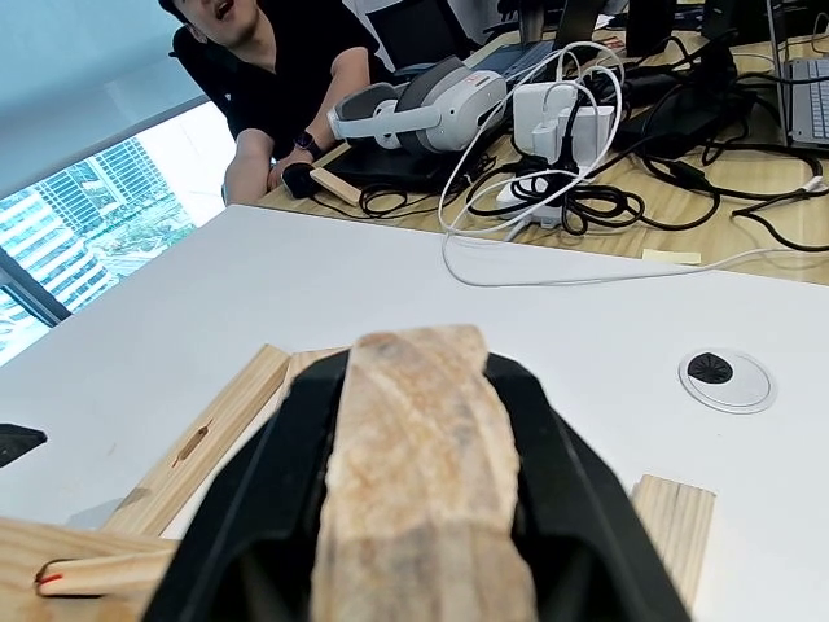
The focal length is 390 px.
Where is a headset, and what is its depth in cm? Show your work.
Pixel: (435, 113)
Edges: (359, 138), (505, 85)
Apparent size = √((505 − 359)² + (138 − 85)²) = 155 px
Physical size ≈ 22.5 cm
Depth = focal length × physical size ÷ apparent size = 390 × 22.5 ÷ 155 = 56.6 cm
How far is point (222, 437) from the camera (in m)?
0.31
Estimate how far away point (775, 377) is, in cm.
24.2
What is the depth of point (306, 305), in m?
0.40
